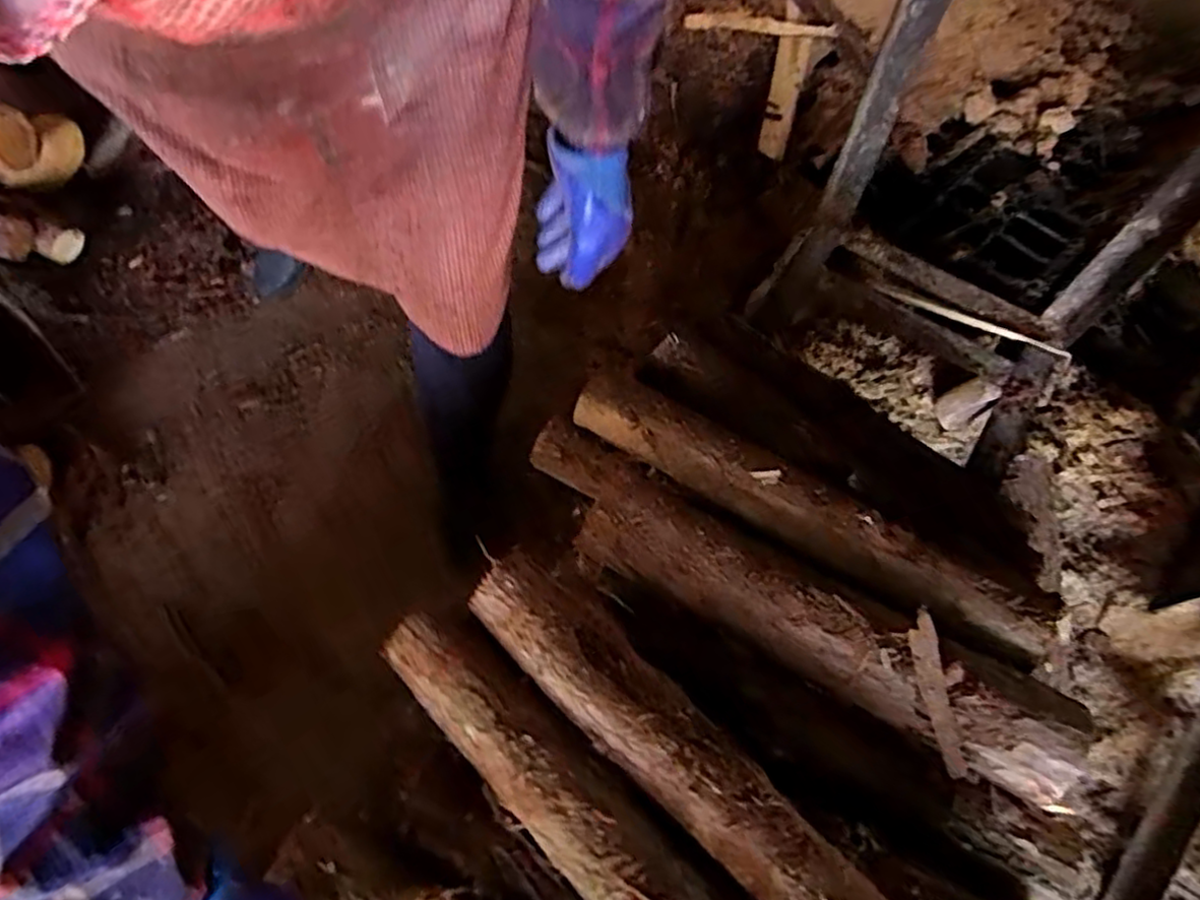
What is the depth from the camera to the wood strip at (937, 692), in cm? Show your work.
Opposite edges: (917, 611), (960, 778)
Real size parallel to the image plane: about 14.3 cm
Apparent size = sqrt((960 - 917)^2 + (778 - 611)^2) = 172 px
Focal length: about 690 px
Distance from the camera = focal length * real size / apparent size = 690 * 14.3 / 172 = 57.4 cm
